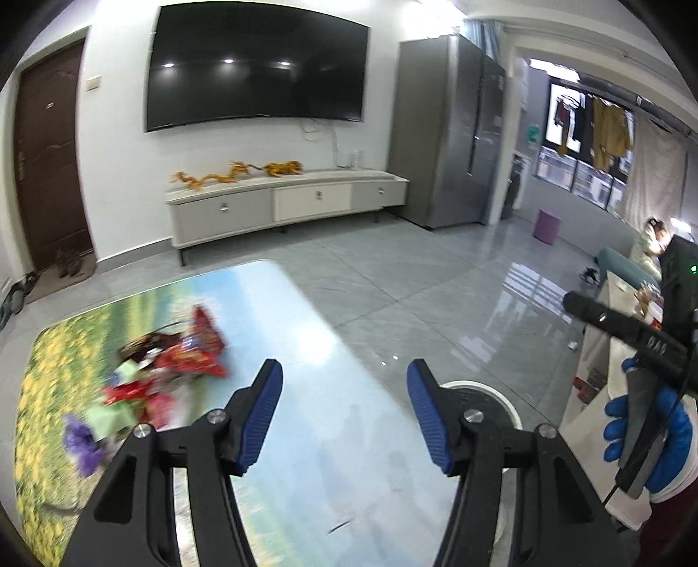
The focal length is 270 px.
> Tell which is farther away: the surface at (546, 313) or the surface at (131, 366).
the surface at (546, 313)
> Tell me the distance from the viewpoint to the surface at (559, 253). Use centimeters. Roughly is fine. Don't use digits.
two hundred thirty-two centimetres
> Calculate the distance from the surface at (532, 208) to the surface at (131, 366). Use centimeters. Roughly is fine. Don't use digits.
four hundred thirty-nine centimetres
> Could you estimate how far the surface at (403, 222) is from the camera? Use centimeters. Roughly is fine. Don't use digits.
two hundred twenty-eight centimetres
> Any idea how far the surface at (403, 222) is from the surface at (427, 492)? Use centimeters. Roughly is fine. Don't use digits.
two hundred twenty-eight centimetres
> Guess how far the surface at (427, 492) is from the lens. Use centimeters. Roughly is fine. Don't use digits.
twenty centimetres
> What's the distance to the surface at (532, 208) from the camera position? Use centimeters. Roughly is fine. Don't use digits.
three hundred eleven centimetres
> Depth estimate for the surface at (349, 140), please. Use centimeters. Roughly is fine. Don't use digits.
one hundred ninety-two centimetres
